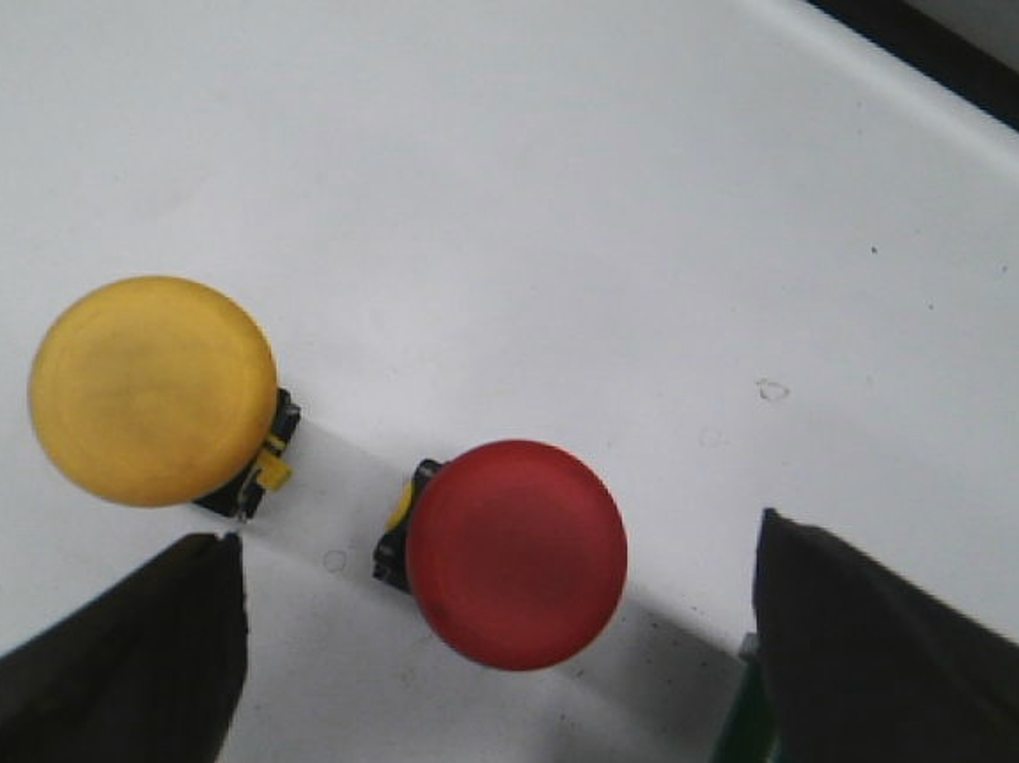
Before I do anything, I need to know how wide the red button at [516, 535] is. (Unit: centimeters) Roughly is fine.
I'd put it at 4 centimeters.
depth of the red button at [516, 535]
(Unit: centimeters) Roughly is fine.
Roughly 15 centimeters.
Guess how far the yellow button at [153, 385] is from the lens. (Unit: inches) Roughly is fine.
The camera is 6 inches from the yellow button at [153, 385].
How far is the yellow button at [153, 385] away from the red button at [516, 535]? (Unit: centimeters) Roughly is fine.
About 6 centimeters.
